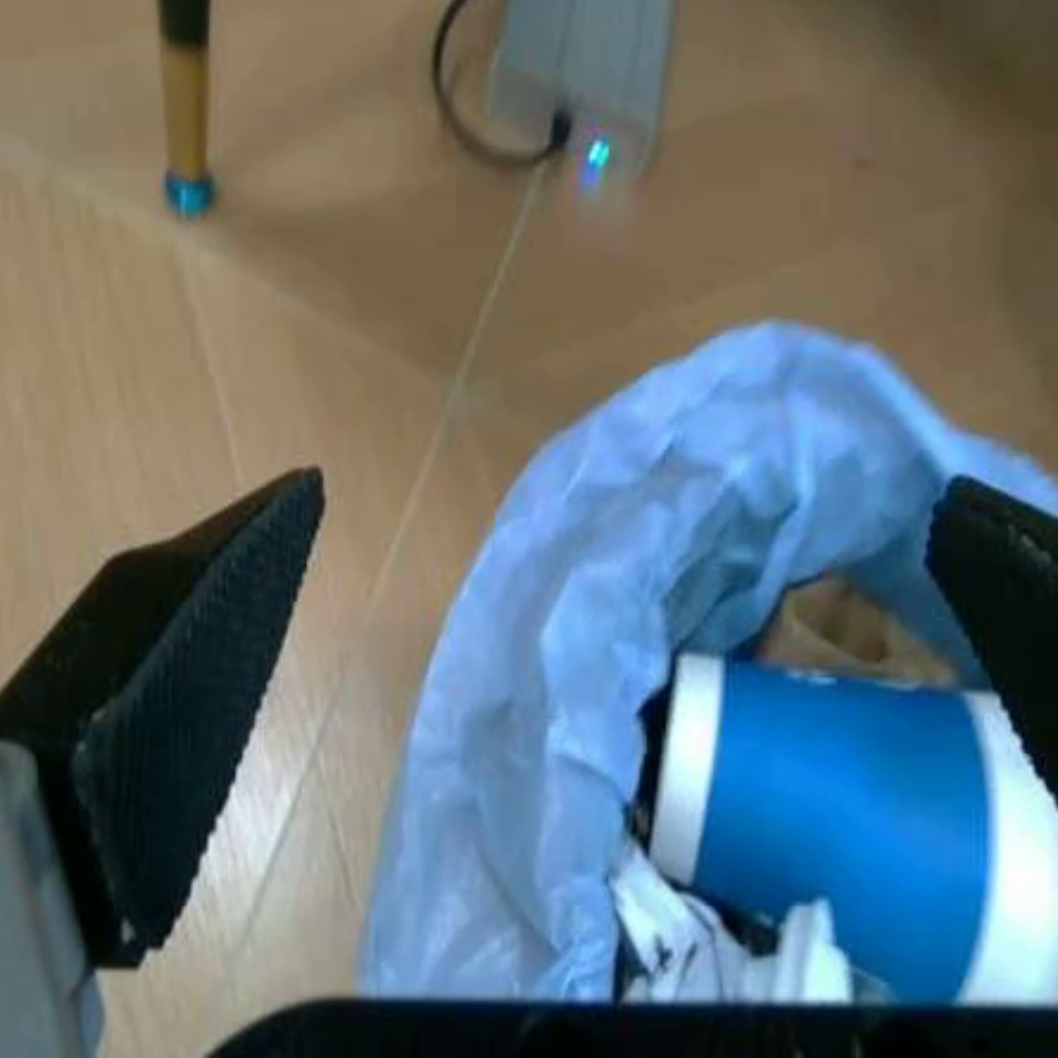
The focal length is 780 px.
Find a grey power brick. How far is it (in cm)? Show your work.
Location: (583, 46)
Opposite edges: (506, 25), (668, 48)
Apparent span = √((668 - 506)² + (48 - 25)²) = 164 px
Physical span ≈ 13.7 cm
Depth = focal length · physical span / apparent span = 780 · 13.7 / 164 = 65.2 cm
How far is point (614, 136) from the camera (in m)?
0.620
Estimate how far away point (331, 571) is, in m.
0.481
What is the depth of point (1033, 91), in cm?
82.5
